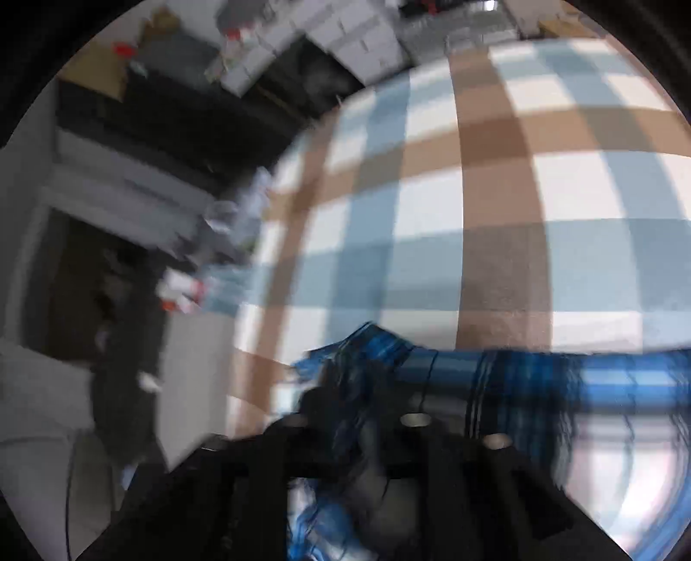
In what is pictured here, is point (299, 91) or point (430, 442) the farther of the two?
point (299, 91)

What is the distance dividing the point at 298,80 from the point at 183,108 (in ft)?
2.308

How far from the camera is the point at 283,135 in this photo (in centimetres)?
134.8

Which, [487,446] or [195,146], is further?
[195,146]

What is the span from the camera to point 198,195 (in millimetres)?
1919

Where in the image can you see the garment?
(539,380)

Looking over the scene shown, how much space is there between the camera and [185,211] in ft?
6.679

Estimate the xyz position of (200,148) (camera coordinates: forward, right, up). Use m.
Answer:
(1.415, -1.056, 1.014)

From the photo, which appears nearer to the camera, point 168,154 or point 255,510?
point 255,510

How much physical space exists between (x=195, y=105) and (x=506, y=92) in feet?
5.354

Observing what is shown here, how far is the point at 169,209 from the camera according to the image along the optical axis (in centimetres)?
195.1

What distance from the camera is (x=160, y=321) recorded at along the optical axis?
1.012 meters

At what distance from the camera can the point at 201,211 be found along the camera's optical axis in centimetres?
210.3

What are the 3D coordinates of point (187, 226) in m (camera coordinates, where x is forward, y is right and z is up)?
(2.115, -1.570, 0.643)

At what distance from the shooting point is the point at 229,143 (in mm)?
1389

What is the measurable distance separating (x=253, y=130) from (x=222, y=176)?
625mm

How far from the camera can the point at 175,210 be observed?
6.516 ft

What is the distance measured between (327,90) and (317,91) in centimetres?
5.6
